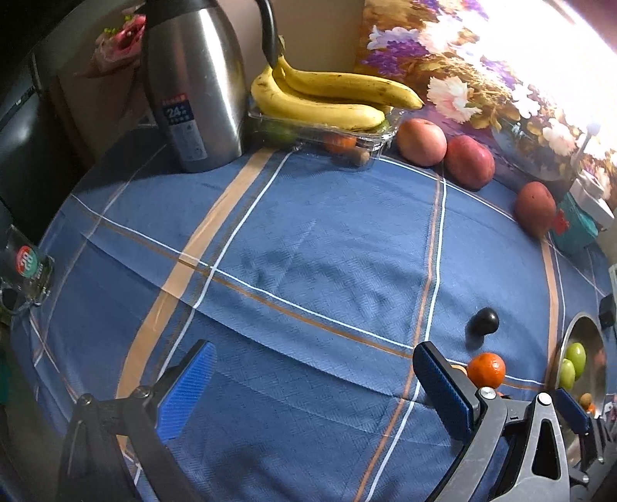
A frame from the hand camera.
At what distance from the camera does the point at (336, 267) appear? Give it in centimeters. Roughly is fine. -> About 20 cm
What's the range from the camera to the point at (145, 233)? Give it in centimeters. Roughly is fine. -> About 22 cm
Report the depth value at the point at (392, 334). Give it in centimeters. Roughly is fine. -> About 18 cm
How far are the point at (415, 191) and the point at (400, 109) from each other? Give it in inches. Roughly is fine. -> About 5 in
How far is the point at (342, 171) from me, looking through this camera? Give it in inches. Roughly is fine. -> About 10 in
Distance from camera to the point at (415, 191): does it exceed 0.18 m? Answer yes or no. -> Yes
